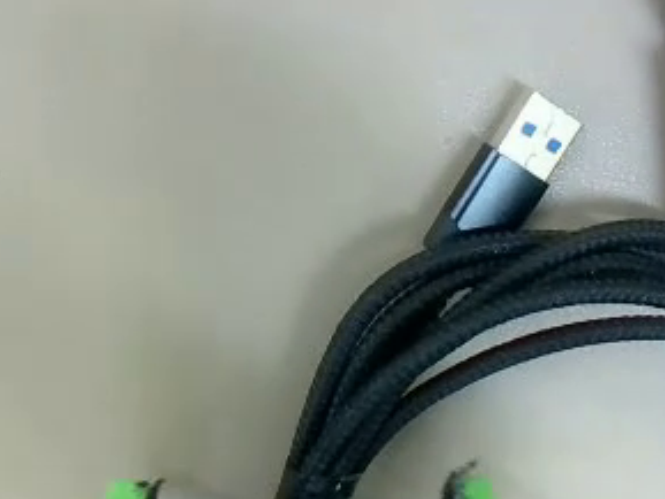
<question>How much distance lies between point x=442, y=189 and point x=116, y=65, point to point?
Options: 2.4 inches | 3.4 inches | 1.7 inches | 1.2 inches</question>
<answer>2.4 inches</answer>
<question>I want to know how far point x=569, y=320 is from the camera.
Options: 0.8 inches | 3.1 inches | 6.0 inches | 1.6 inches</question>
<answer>6.0 inches</answer>
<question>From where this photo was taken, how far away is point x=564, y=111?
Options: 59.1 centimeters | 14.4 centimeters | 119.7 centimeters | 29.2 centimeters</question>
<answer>14.4 centimeters</answer>
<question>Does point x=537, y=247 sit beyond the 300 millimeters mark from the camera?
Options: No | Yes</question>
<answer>No</answer>
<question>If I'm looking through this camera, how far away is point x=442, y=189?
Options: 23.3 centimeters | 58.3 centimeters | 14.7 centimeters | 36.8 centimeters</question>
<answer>14.7 centimeters</answer>
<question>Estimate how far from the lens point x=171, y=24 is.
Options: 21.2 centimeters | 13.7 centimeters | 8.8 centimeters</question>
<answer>13.7 centimeters</answer>
